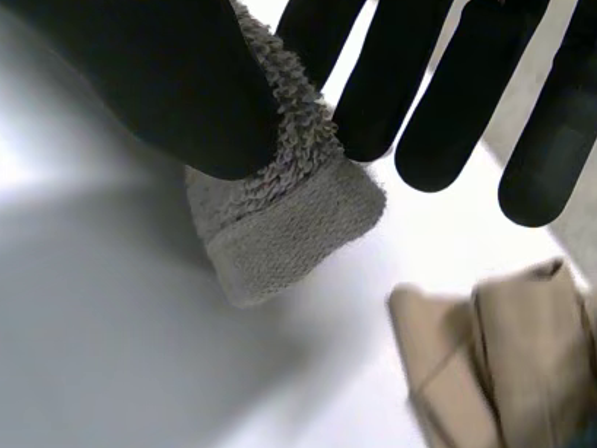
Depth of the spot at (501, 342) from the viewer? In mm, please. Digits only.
203

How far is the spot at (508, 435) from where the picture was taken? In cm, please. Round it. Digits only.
20

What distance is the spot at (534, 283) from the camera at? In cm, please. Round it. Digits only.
21

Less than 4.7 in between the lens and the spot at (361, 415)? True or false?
false

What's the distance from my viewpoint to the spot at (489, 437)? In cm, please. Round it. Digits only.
20

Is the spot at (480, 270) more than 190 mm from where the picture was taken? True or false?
true

